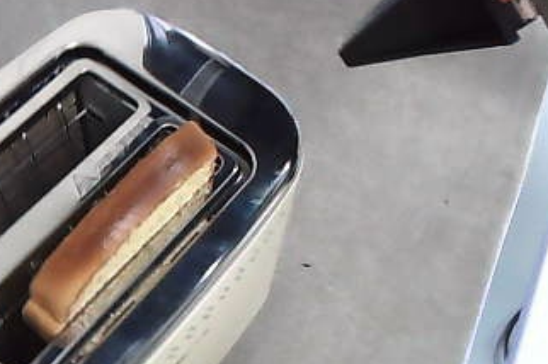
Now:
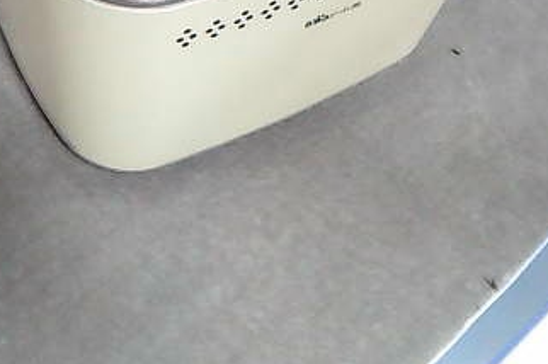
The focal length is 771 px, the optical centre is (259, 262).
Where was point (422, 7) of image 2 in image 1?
[262, 276]
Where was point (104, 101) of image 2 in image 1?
out of view
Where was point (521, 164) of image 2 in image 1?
[403, 343]
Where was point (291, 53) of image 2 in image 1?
out of view
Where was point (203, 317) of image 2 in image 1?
out of view
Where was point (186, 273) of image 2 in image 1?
out of view
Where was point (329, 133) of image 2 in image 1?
out of view
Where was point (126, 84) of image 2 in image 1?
out of view
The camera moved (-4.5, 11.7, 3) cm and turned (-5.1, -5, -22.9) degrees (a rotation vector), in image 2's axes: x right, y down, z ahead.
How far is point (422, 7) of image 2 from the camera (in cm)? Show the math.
In image 1: (262, 276)
Lens distortion: small
With the camera's turn undone = (262, 276) rotated by (5.1, 5, 22.9) degrees = (336, 222)
Disparity in y = 222 - 7 = 215 px
Pixels from centre = 222 - 262 = -40 px
Depth = (focal length * move down - pixels from centre * move ahead) / disparity = (771 * 11.7 - (-40) * 3) / 215 = (9020.7 - (-120)) / 215 = 9140.7 / 215 = 42.5 cm
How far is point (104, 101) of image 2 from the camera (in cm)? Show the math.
In image 1: out of view, so can't triangulate
Depth by eye: about 36.4 cm
